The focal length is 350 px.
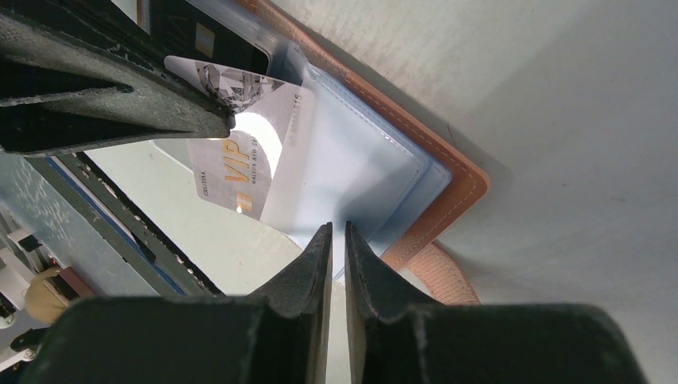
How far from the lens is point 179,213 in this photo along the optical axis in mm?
254

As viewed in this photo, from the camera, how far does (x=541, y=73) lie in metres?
0.088

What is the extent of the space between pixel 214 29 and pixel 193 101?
0.027m

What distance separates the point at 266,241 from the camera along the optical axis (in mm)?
208

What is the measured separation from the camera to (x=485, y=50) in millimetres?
92

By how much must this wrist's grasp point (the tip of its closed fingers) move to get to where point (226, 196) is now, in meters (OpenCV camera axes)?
(-0.057, -0.015, 0.027)

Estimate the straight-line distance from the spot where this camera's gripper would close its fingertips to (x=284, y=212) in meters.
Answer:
0.029

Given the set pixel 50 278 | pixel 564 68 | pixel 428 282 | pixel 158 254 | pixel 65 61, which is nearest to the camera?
pixel 564 68

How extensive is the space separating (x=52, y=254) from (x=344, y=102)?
2.659ft

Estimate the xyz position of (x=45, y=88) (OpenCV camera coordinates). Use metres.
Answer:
(-0.098, -0.034, 0.113)

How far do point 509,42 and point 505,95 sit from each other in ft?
0.046

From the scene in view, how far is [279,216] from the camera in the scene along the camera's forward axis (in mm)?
166

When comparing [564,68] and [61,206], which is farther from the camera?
[61,206]

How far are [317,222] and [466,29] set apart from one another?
0.315 ft

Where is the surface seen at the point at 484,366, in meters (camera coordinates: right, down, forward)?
(0.012, 0.015, 0.029)

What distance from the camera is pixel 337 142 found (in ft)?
0.408

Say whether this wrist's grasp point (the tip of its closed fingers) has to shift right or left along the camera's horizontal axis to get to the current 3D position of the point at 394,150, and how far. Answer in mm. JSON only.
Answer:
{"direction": "right", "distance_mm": 19}

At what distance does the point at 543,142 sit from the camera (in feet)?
0.316

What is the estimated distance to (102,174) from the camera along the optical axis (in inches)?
11.80

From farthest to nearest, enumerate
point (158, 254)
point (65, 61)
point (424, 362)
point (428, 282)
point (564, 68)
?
point (158, 254) > point (428, 282) > point (65, 61) > point (564, 68) > point (424, 362)

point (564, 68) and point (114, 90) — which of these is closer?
point (564, 68)

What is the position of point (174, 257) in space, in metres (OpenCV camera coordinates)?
(-0.149, 0.058, 0.306)

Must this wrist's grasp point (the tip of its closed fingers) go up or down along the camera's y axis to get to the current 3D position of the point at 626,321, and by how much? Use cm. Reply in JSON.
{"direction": "down", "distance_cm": 2.5}

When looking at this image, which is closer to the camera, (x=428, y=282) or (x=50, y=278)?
(x=428, y=282)

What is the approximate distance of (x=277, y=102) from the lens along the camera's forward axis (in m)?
0.126

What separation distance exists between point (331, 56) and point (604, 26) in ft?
0.243

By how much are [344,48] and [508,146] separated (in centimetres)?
6.0
